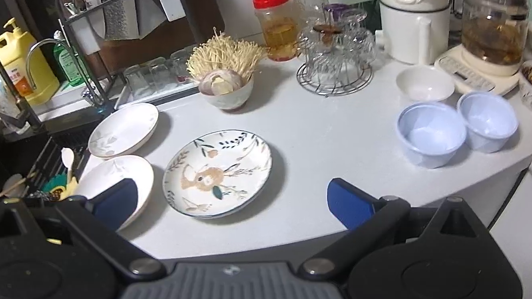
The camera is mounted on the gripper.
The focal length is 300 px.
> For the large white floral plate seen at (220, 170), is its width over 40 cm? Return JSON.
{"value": false}
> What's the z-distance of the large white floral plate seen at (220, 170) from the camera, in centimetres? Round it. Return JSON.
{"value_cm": 50}
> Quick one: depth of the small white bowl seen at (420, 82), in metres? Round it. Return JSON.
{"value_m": 0.50}
